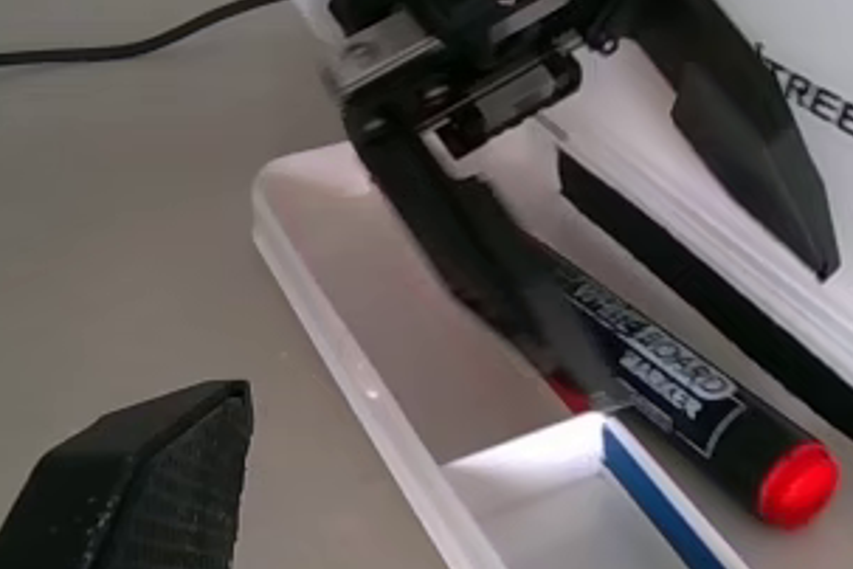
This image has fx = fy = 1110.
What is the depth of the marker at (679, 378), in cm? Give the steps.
True size ≈ 1.9 cm
Endpoints: (649, 421), (697, 355)
Size in pixels = √((697 − 649)² + (421 − 355)²) = 82 px
Distance from the camera = focal length × true size ÷ size in pixels = 1110 × 1.9 ÷ 82 = 25.7 cm
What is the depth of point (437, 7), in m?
0.216
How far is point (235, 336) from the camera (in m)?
0.298
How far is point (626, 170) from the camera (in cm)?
30.4
